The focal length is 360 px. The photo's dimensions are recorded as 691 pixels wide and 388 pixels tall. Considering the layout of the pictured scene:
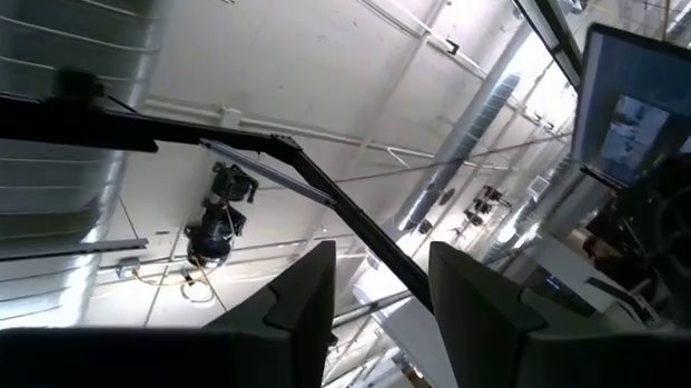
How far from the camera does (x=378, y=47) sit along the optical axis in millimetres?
2646

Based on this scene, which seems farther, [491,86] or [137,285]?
[491,86]

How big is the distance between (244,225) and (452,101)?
2.40 metres

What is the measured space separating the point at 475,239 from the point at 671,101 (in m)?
4.92

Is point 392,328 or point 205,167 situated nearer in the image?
point 205,167

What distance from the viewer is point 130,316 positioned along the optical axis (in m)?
2.78

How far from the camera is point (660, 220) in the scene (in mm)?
309

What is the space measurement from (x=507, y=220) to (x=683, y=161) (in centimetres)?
553.0

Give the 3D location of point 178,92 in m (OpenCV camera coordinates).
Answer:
(-0.922, -0.560, 1.993)

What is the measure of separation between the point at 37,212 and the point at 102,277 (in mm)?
1177

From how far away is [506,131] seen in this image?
469.2cm

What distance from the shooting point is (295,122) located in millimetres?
2629

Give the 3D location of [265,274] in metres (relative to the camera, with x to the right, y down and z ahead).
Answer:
(-0.781, 0.781, 3.532)

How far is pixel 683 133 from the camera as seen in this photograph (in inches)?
30.95

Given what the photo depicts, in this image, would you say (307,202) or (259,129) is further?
(307,202)

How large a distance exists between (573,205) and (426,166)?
95.78 inches

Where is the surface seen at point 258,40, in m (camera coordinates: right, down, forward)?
(-0.498, -0.882, 2.070)

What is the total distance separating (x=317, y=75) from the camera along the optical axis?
247.8 centimetres

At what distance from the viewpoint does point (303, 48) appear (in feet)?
7.45

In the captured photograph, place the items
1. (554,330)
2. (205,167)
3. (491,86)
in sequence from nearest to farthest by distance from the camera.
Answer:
(554,330) < (205,167) < (491,86)

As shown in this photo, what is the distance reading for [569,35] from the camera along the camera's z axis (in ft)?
8.72

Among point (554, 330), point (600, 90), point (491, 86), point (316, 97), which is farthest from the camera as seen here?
point (491, 86)

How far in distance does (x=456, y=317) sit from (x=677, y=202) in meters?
0.35
